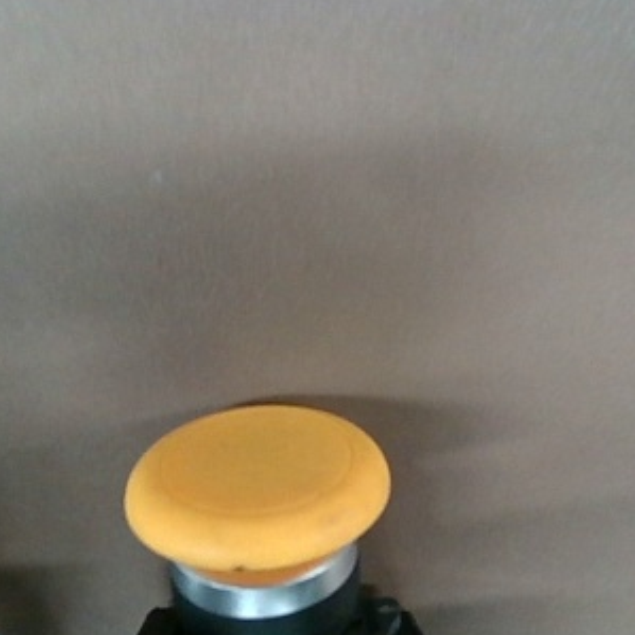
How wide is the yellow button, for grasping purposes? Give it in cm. Width-wise, the yellow button comes in at 3.8 cm.
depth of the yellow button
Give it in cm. From where the picture was taken, the yellow button is about 11.8 cm away.
